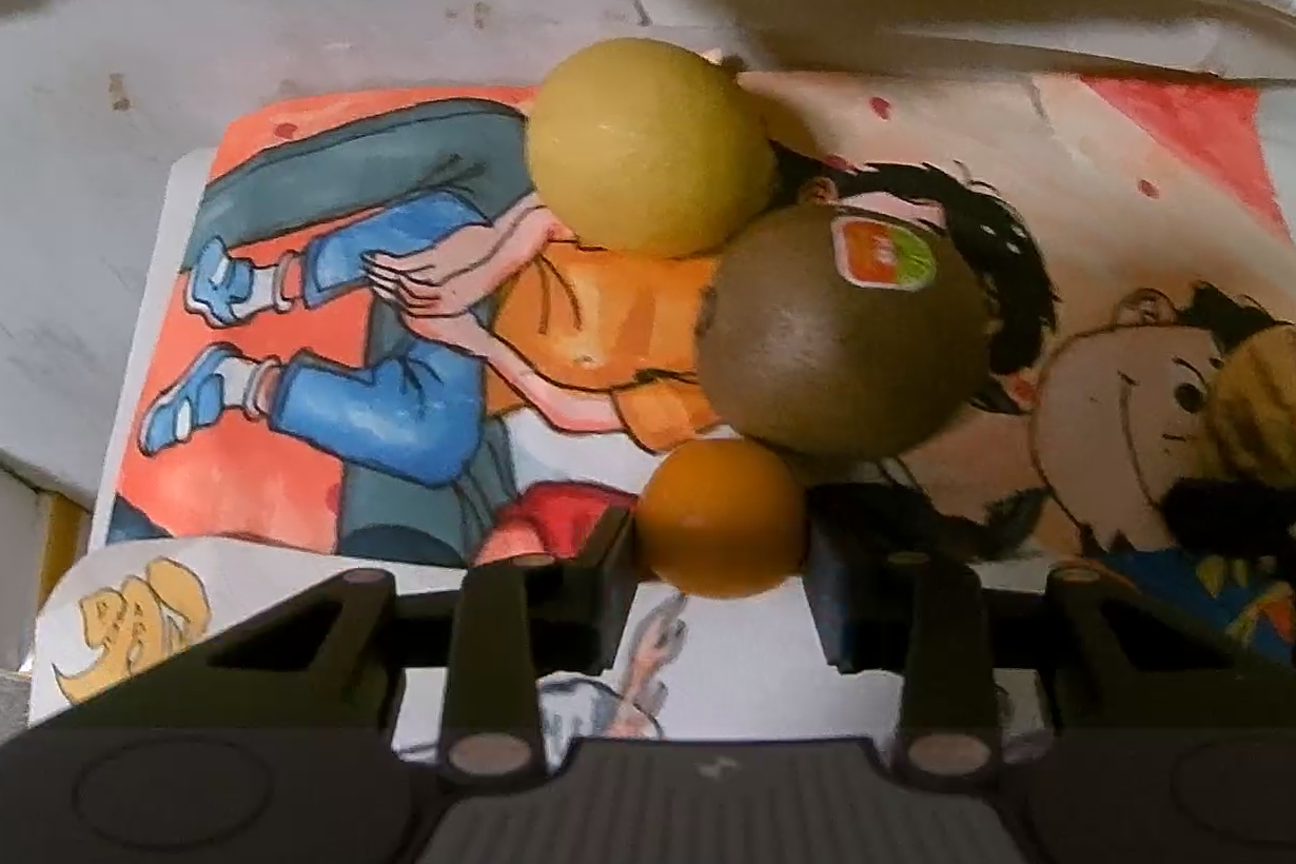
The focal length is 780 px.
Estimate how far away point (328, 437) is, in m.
0.175
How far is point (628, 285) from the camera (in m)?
0.206
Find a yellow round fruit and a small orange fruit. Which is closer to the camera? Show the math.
Yellow round fruit: pixel (645, 141), depth ≈ 17.6 cm
Small orange fruit: pixel (721, 512), depth ≈ 14.2 cm
Comparison: 14.2 < 17.6
Closer: small orange fruit
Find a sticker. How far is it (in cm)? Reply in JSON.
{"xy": [872, 251], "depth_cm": 15.5}
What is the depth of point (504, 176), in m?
0.220
